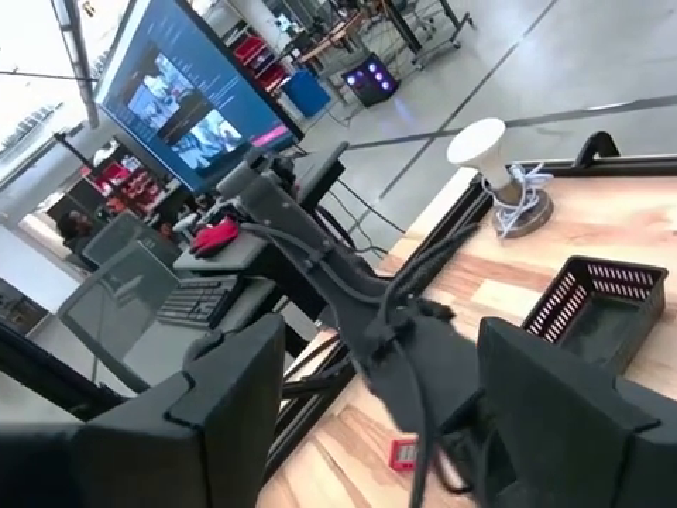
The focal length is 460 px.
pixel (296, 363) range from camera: 907 millimetres
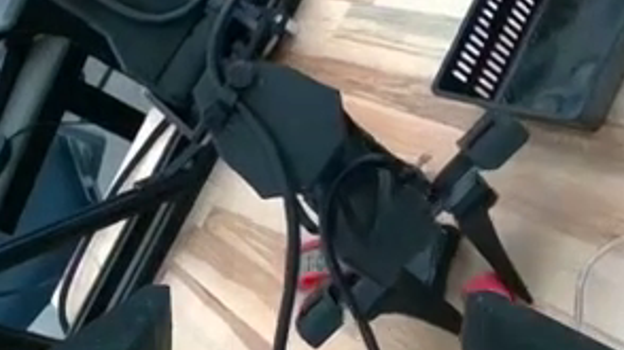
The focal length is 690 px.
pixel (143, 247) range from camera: 735 millimetres
